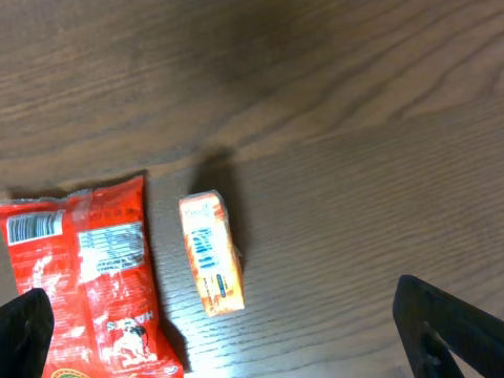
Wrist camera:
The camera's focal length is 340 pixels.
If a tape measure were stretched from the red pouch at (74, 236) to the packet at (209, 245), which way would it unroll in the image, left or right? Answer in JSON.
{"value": "right"}

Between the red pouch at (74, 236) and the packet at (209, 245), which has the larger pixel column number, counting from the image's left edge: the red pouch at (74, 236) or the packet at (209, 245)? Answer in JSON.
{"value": "the packet"}

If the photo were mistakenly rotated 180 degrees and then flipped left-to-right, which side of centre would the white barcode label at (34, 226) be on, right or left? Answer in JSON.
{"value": "left"}

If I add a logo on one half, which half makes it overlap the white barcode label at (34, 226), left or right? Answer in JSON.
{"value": "left"}

